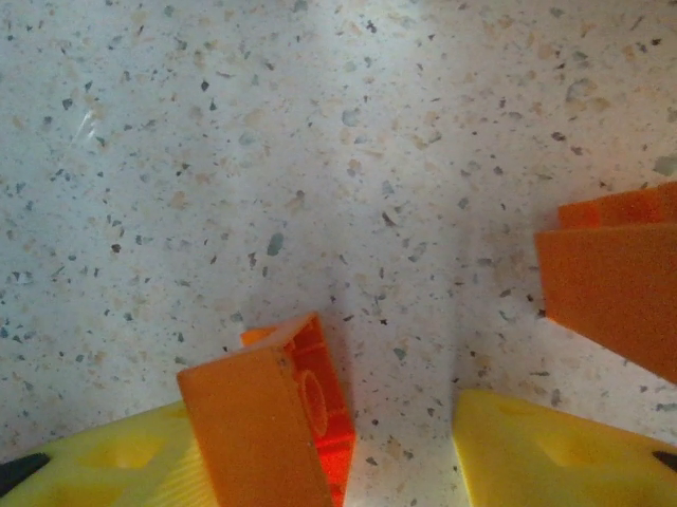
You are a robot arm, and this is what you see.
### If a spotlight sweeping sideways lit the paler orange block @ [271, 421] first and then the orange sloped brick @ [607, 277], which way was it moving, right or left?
right

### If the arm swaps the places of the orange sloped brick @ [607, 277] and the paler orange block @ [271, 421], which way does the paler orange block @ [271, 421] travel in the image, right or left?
right

